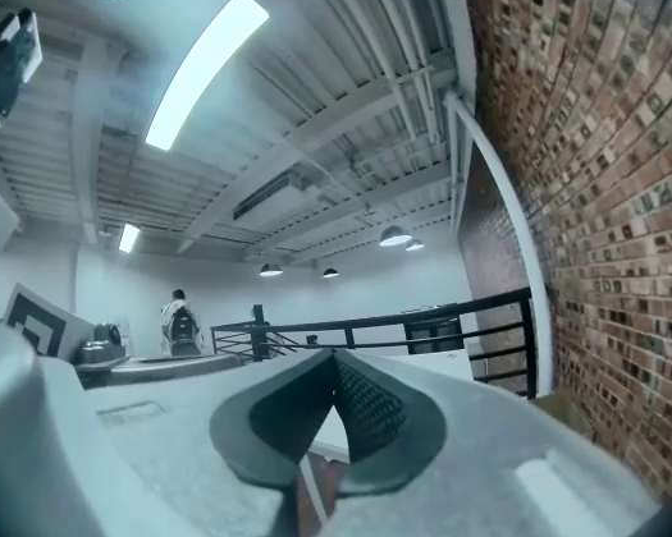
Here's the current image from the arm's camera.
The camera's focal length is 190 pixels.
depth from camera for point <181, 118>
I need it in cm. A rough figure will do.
Around 82 centimeters.

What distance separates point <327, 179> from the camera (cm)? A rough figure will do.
Around 247 centimeters.

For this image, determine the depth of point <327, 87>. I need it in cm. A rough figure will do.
Around 137 centimeters.

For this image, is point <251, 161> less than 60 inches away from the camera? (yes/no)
No.

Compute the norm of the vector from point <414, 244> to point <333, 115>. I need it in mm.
Around 4296 millimeters.

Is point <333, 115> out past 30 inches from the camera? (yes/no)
Yes.

